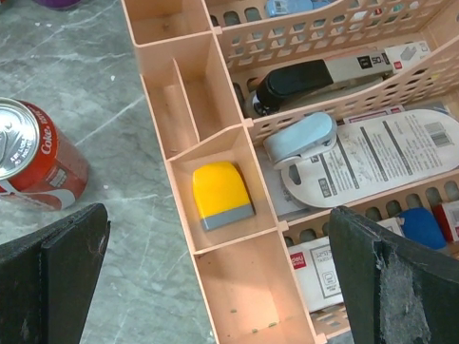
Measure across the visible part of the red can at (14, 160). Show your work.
True span ≈ 6.2 cm
Edges: (7, 197), (28, 102)
Span in the image = √((28 - 7)² + (197 - 102)²) = 97 px
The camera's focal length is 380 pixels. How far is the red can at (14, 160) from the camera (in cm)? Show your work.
Distance from the camera = focal length · true span / span in the image = 380 · 6.2 / 97 = 24.3 cm
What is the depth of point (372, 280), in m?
0.11
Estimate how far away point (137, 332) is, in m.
0.32
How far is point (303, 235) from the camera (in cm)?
35.1
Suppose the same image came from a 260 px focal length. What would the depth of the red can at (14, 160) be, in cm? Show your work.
Distance from the camera = focal length · true span / span in the image = 260 · 6.2 / 97 = 16.6 cm
